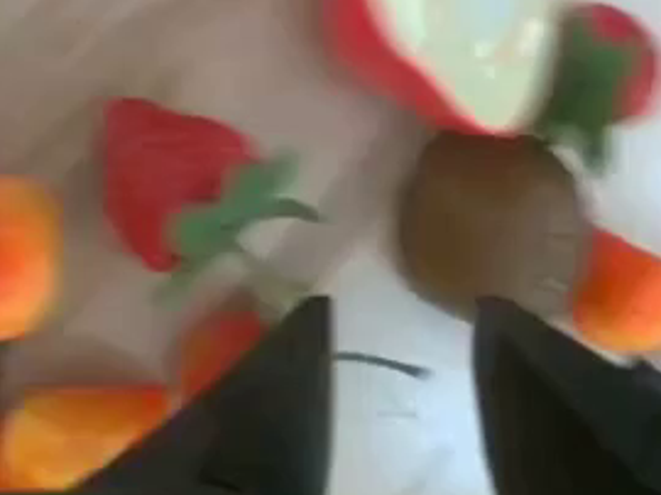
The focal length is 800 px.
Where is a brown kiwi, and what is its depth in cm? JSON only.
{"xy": [493, 219], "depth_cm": 17.4}
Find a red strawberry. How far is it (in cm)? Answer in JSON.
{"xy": [172, 155], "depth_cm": 14.2}
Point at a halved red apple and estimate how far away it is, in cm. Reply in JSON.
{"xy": [439, 1], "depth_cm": 15.0}
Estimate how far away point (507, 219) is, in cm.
17.2
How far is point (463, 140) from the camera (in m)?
0.186
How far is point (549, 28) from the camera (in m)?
0.172
